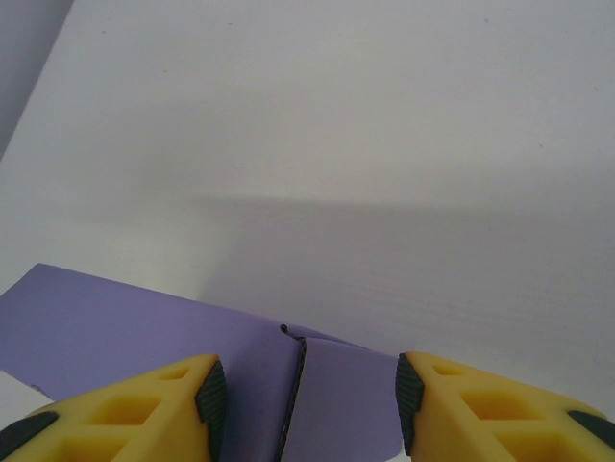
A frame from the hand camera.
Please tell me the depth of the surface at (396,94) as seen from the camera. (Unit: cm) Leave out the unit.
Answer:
22.6
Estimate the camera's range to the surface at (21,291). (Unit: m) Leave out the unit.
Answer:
0.155
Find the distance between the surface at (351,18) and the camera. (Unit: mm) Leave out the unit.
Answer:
265
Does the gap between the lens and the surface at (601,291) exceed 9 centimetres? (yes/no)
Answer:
yes
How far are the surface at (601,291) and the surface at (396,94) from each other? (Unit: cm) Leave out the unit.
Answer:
14.6
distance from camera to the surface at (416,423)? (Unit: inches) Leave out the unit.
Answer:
3.1
